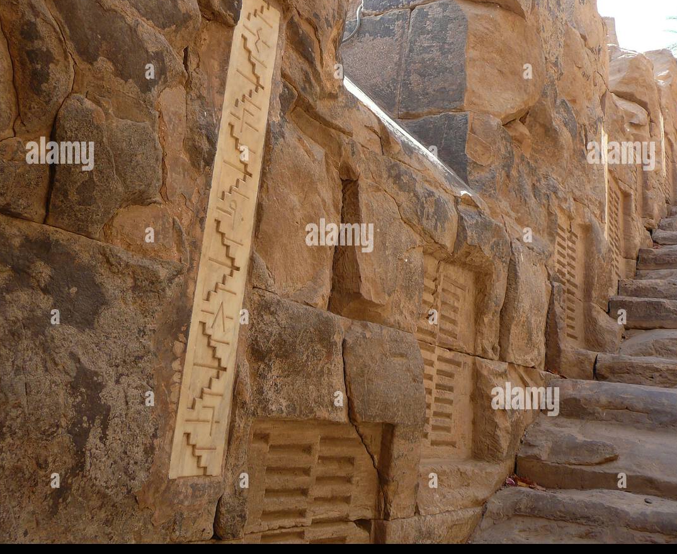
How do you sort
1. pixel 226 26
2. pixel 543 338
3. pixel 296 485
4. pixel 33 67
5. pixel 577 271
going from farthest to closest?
pixel 577 271
pixel 543 338
pixel 296 485
pixel 226 26
pixel 33 67

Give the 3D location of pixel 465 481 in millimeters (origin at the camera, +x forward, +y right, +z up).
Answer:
(4620, 836, -1347)

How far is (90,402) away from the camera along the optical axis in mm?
1995

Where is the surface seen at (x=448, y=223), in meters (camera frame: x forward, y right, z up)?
(4.53, 0.71, 0.35)

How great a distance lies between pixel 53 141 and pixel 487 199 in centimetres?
410

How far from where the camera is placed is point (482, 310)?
520cm

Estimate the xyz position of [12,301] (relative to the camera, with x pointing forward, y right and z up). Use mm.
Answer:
(1825, -848, -63)

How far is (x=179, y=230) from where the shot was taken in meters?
2.40

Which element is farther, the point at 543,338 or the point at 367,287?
the point at 543,338

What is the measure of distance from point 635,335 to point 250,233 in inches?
232

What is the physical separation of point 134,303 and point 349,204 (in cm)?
169

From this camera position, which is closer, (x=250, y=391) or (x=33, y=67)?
(x=33, y=67)

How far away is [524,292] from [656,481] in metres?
1.67

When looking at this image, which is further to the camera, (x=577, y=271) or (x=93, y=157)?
(x=577, y=271)

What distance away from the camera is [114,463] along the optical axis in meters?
2.07

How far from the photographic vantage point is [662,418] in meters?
5.50

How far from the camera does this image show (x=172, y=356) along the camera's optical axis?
236 cm

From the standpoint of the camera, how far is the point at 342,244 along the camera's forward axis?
353 cm

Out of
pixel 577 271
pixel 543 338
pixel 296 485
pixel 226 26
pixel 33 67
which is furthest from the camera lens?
pixel 577 271

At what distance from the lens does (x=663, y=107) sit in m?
12.6

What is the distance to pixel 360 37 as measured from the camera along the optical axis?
6.58 meters

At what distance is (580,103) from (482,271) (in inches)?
145

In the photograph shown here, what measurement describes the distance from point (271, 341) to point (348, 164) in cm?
116
